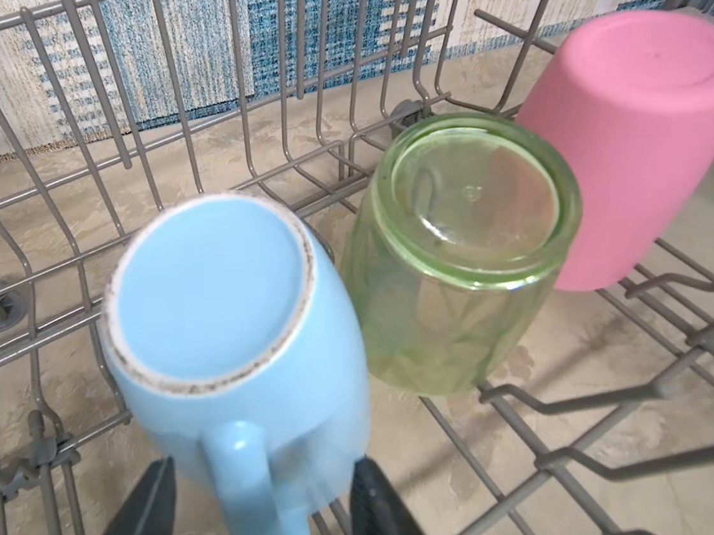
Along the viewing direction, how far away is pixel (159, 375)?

Maybe 3.6in.

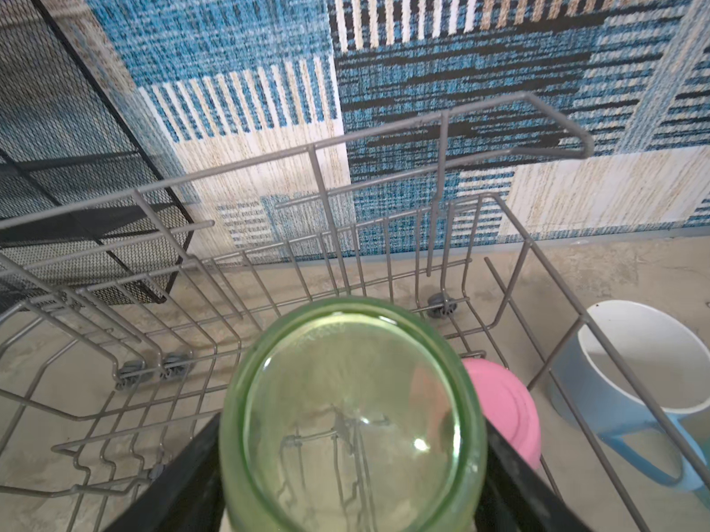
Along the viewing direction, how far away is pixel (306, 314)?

Maybe 3.2in.

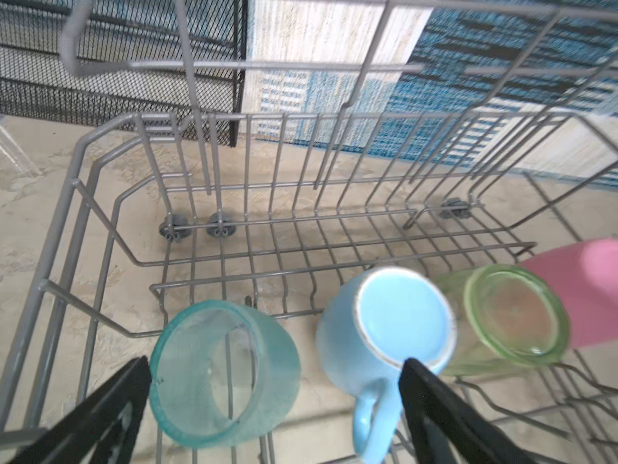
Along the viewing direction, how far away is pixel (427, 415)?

Maybe 3.6in.

